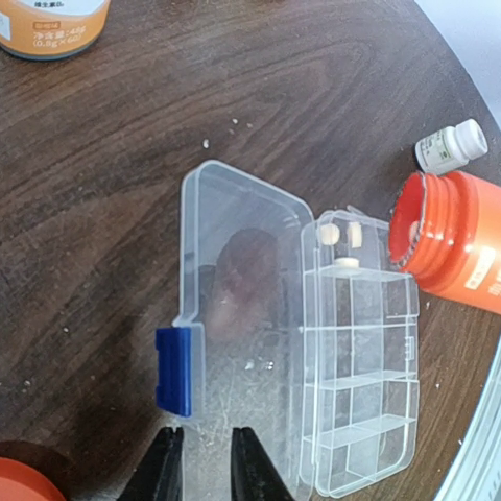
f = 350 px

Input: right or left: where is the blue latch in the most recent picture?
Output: left
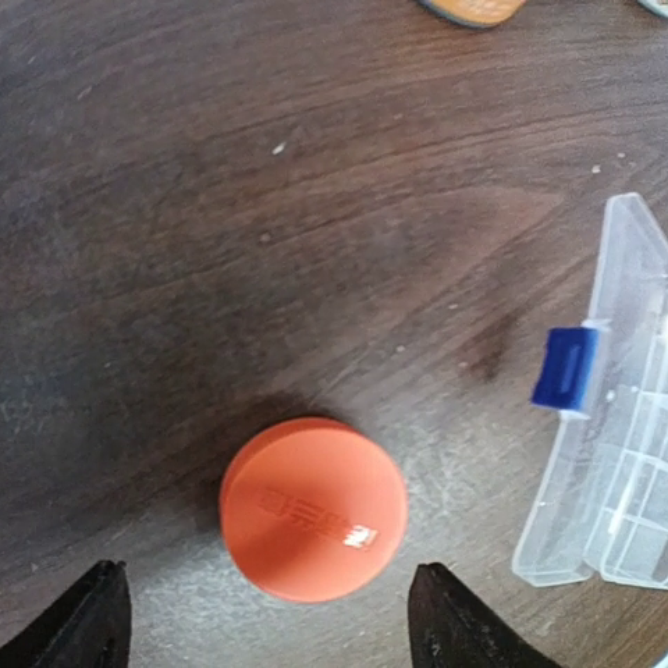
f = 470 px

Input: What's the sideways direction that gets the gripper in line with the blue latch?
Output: right
